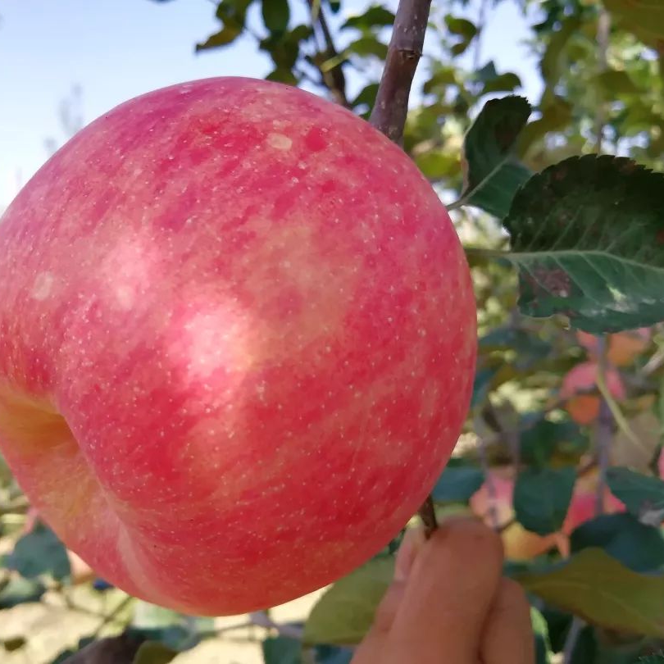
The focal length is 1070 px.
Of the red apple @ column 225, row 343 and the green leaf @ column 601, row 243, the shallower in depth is the red apple.
